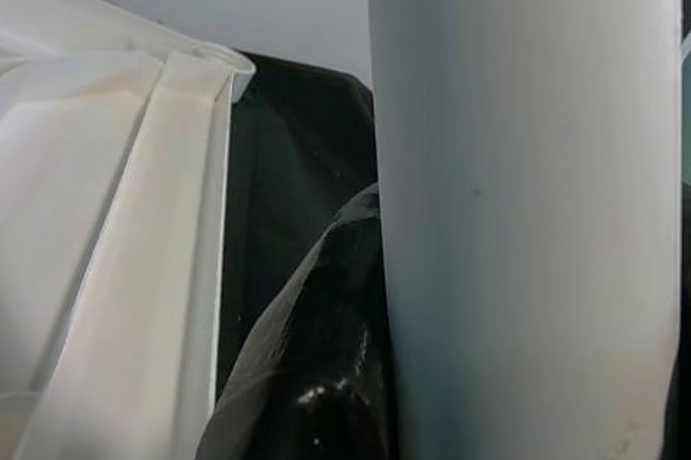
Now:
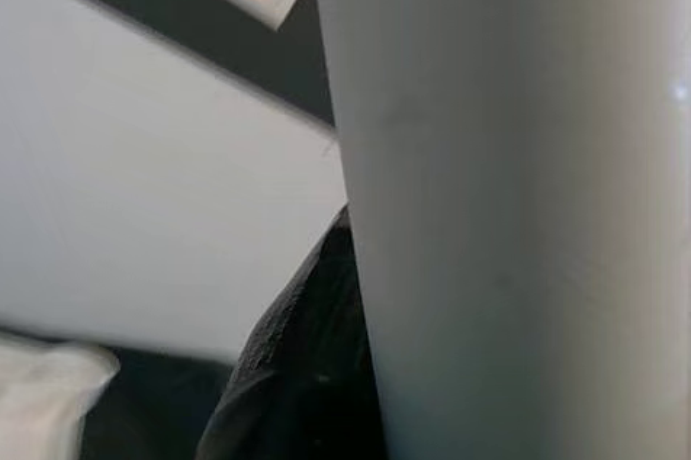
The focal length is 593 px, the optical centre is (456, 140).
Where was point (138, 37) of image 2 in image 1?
out of view
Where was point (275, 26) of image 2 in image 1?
out of view
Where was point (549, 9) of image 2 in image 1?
out of view
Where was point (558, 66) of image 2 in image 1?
out of view
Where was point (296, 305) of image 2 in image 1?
on the gripper
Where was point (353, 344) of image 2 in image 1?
on the gripper
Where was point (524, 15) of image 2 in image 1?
out of view
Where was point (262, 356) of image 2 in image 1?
on the gripper
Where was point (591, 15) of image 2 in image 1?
out of view
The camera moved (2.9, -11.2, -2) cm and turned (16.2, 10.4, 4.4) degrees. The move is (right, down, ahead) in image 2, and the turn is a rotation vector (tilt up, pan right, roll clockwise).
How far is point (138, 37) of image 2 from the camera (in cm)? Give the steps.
Same point in image 1: out of view, so can't triangulate
Depth by eye ~ 64.2 cm
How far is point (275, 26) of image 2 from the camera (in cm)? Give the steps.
Same point in image 1: out of view, so can't triangulate
Depth by eye ~ 65.9 cm
